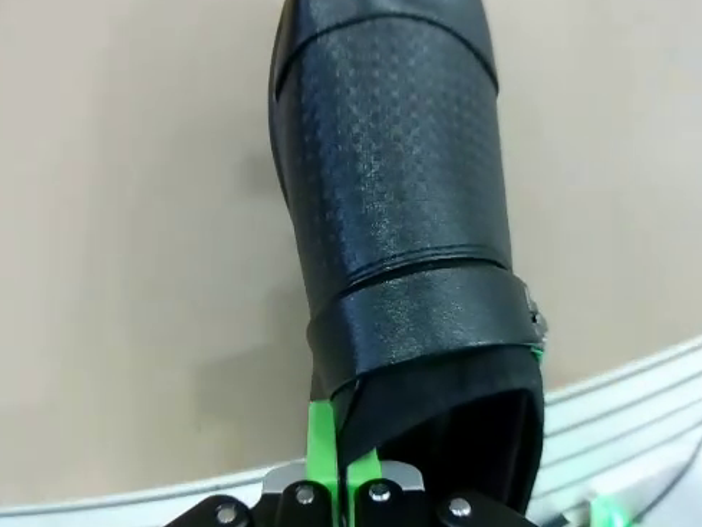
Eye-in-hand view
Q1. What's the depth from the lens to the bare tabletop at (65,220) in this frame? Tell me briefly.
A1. Around 213 millimetres.

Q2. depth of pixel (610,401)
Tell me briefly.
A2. Approximately 428 millimetres.

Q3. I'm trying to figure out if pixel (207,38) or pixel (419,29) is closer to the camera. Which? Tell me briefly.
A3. The closer one is pixel (419,29).

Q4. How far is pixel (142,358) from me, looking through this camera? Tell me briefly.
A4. 225 millimetres from the camera.

